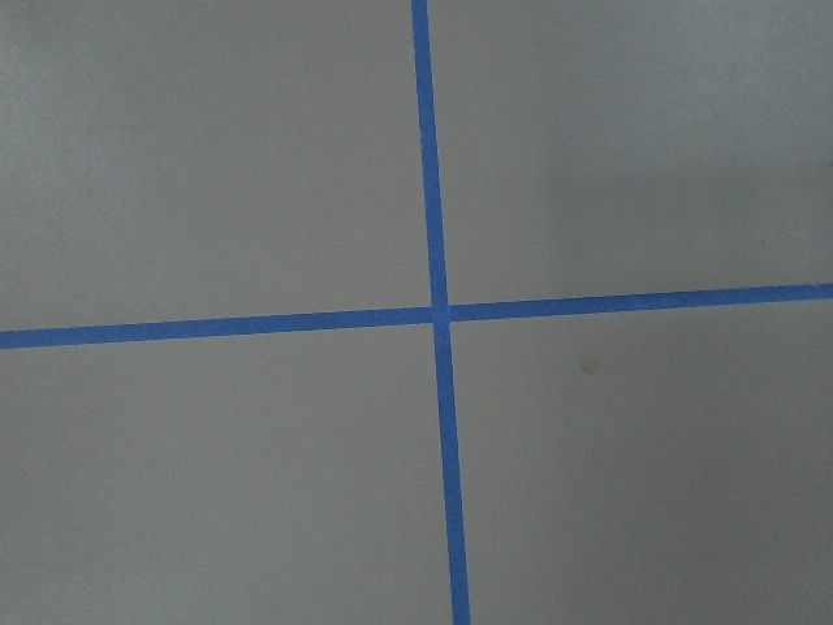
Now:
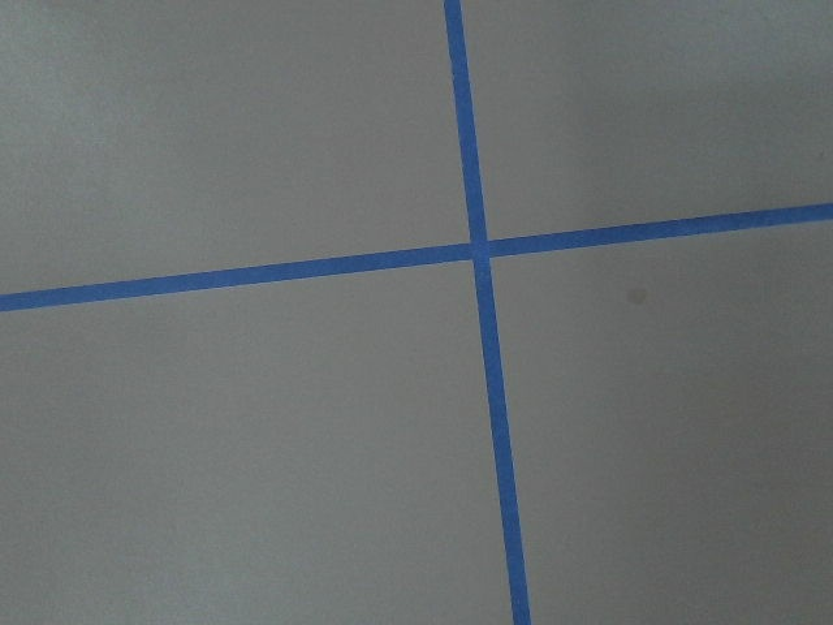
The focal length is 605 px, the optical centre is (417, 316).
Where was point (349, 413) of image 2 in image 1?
[301, 473]
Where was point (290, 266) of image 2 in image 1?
[250, 320]
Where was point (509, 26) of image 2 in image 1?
[477, 102]
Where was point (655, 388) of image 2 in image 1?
[605, 458]
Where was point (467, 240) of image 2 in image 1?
[429, 304]
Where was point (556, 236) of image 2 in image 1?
[514, 304]
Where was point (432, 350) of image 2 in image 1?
[389, 412]
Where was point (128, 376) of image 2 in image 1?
[71, 426]
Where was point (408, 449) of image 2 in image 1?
[359, 512]
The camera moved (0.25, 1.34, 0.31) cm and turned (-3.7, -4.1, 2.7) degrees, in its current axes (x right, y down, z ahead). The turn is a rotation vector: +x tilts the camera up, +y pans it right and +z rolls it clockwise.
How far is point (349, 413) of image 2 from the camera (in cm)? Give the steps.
In image 1: (301, 473)
Lens distortion: small
Without the rotation = (301, 473) rotated by (3.7, 4.1, -2.7) degrees = (353, 435)
Disparity in y = 435 - 413 = 22 px
Pixels from centre = 435 - 316 = 119 px
Depth = (focal length * move down - pixels from centre * move ahead) / disparity = (605 * 1.34 - 119 * 0.31) / 22 = (810.7 - 36.89) / 22 = 773.81 / 22 = 35.2 cm
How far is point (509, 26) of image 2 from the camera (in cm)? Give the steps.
In image 1: (477, 102)
Lens distortion: small
Without the rotation = (477, 102) rotated by (3.7, 4.1, -2.7) degrees = (512, 51)
Disparity in y = 51 - 26 = 25 px
Pixels from centre = 51 - 316 = -265 px
Depth = (focal length * move down - pixels from centre * move ahead) / disparity = (605 * 1.34 - (-265) * 0.31) / 25 = (810.7 - (-82.15)) / 25 = 892.85 / 25 = 35.7 cm
